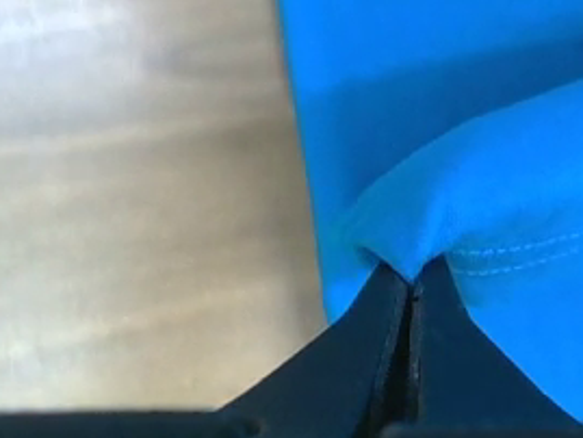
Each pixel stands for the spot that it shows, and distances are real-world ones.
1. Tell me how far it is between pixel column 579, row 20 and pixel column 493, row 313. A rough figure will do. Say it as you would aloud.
Eighty-one millimetres.
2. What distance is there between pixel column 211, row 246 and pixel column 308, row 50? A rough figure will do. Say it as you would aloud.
Fifty-seven millimetres.
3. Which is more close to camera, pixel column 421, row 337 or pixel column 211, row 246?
Pixel column 421, row 337.
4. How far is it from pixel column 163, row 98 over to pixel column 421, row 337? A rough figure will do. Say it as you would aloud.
One hundred thirty-five millimetres.
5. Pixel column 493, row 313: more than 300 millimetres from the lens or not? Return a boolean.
False
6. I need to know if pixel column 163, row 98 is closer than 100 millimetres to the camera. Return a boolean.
False
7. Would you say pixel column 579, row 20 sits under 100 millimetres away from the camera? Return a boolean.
False
